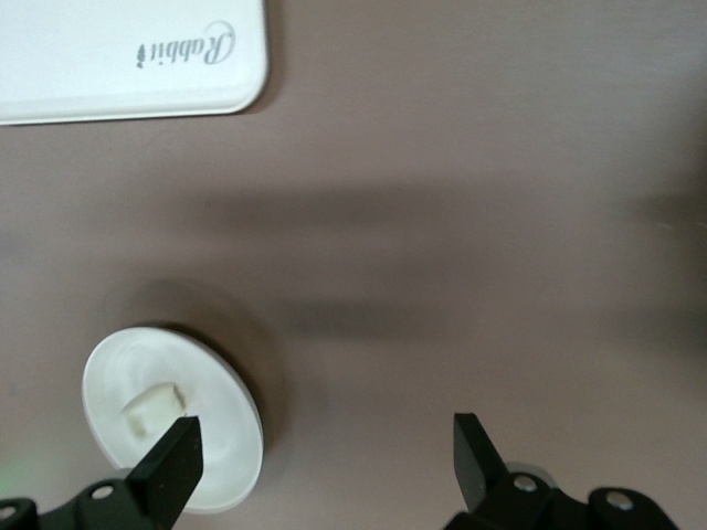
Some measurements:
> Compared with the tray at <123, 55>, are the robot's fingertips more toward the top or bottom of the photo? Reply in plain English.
The robot's fingertips are nearer the bottom of the photo than the tray at <123, 55>.
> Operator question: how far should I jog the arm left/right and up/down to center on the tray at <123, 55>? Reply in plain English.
Jog 16.7 centimetres to the left and 20.2 centimetres up.
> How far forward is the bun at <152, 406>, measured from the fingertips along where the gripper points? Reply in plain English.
About 25.4 centimetres along the axis.
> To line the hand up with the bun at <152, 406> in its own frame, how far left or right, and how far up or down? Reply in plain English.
The sideways and vertical offset from the gripper's axis to the bun at <152, 406> is 19.1 centimetres to the left and 11.1 centimetres down.
